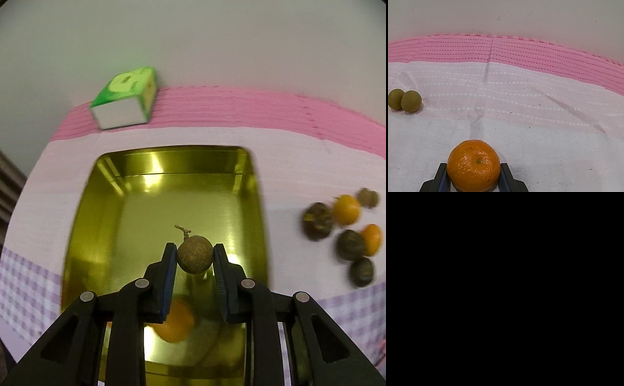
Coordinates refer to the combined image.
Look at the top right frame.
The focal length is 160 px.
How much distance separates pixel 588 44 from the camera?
381 mm

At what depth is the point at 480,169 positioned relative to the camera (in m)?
0.092

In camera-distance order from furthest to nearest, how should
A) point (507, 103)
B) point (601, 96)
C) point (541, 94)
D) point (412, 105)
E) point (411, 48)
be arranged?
point (411, 48), point (601, 96), point (541, 94), point (507, 103), point (412, 105)

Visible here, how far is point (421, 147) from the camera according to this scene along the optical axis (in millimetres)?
122

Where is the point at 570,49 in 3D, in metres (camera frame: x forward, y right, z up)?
(0.374, 0.171, 0.125)

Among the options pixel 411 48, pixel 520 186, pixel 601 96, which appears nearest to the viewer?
pixel 520 186

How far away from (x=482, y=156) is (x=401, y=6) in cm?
41.9

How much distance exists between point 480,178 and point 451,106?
10.0 centimetres

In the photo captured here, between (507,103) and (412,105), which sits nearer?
(412,105)

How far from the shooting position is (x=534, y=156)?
133 millimetres

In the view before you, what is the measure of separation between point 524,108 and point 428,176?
0.406 ft

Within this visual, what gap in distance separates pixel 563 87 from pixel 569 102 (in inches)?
1.45

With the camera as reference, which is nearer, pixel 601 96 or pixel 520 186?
pixel 520 186

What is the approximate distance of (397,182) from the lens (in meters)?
0.090

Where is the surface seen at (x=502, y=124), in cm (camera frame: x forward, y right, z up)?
(15.7, -0.4, -2.8)

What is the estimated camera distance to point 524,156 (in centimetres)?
13.1

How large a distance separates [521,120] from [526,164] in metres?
0.051

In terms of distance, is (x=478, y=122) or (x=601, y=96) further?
(x=601, y=96)

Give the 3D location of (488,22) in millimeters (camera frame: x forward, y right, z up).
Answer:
(352, -34, 181)

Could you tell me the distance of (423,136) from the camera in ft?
0.429

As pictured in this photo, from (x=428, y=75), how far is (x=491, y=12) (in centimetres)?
22.6

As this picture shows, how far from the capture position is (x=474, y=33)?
14.38 inches

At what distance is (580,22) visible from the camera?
0.348m
